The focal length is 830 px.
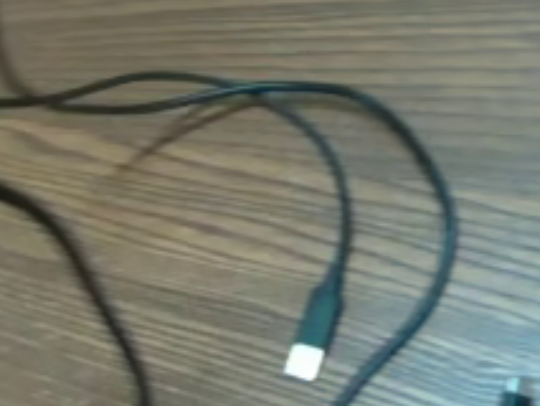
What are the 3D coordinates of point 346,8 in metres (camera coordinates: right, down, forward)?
(0.039, -0.100, 0.428)

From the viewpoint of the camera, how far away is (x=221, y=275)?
0.38 m

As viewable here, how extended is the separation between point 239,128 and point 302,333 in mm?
114

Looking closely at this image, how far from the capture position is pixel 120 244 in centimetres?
40.3

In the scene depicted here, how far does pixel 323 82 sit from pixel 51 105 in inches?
6.11

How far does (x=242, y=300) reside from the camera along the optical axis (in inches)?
14.60

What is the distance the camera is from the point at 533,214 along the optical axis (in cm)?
34.9

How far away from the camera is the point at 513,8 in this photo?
15.65 inches

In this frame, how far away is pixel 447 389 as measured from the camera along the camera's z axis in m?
0.33

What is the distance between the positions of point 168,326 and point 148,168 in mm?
87

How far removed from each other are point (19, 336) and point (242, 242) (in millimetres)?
119

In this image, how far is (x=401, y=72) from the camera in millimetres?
400

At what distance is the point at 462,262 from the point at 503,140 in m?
0.06

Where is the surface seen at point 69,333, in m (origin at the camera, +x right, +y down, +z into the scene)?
(-0.095, 0.062, 0.390)

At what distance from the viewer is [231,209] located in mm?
394

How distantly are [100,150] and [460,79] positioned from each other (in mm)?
187

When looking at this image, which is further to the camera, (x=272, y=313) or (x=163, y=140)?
(x=163, y=140)

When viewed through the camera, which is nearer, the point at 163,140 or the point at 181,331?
the point at 181,331

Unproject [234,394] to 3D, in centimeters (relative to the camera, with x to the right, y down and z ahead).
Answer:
(-1.5, 8.2, 35.2)

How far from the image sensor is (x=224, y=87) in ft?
1.40
